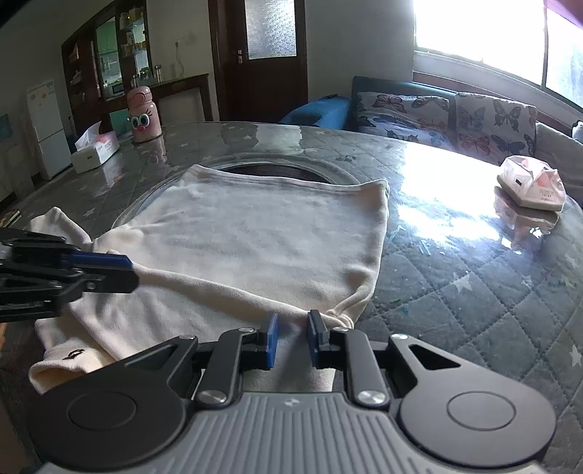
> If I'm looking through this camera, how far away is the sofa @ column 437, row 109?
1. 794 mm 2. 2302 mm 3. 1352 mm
3
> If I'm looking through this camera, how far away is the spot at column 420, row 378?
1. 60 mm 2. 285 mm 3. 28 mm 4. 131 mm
1
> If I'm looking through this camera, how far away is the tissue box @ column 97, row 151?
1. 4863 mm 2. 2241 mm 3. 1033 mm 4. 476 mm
4
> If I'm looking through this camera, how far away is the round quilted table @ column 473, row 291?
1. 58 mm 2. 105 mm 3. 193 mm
3
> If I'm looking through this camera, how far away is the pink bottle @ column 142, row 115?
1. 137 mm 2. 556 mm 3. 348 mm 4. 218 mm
2
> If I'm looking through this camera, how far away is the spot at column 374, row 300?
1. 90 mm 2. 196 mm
2
